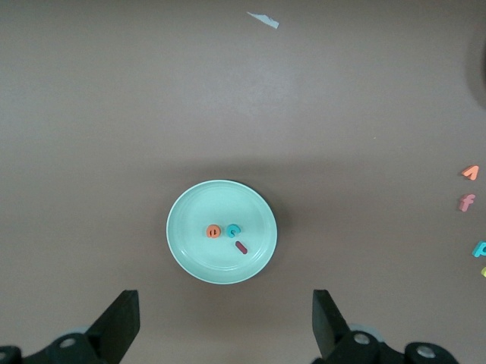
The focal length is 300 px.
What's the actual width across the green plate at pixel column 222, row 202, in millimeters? The green plate at pixel column 222, row 202: about 196 millimeters.
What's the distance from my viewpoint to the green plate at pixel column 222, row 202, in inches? Maybe 20.9 inches.
